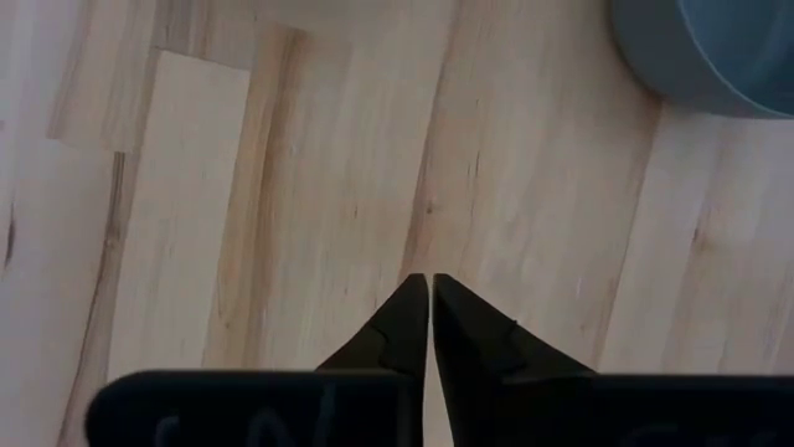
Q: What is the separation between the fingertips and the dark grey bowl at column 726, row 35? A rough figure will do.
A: 27 cm
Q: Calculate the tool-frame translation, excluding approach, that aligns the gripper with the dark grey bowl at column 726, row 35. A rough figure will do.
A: right 19 cm, up 8 cm
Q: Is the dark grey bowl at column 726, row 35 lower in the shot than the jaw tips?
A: no
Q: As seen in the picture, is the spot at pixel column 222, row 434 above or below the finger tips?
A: below
